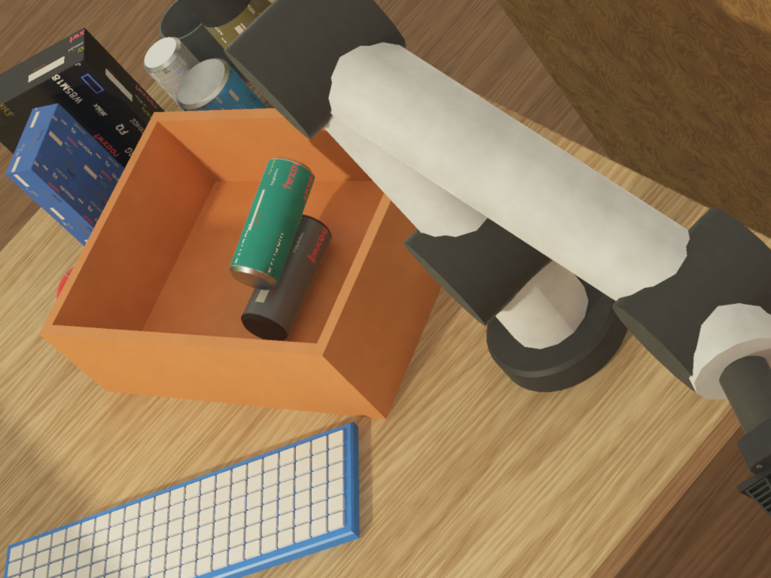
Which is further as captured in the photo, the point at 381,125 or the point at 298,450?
the point at 298,450

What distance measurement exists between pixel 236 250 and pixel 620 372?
44.3 cm

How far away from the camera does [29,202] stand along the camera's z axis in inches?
154.73

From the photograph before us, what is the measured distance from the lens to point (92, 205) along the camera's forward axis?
215.0cm

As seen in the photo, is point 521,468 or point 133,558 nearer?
point 521,468

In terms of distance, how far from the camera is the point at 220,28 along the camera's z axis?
2.10 m

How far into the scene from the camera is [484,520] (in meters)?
1.70

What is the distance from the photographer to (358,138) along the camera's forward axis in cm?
157.7

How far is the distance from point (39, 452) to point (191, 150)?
1.264 ft

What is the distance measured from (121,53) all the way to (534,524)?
2.62 m

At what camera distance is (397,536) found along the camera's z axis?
1738mm

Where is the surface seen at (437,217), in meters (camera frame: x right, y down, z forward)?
(0.045, -0.062, 1.612)

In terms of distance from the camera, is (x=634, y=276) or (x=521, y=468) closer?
(x=634, y=276)

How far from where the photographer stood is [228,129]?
2061 millimetres

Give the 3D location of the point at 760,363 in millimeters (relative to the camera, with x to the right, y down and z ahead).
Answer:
(295, 59, 1457)

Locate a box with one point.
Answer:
[64, 170]

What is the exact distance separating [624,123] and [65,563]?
116.7 centimetres

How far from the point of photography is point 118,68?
220.1 cm
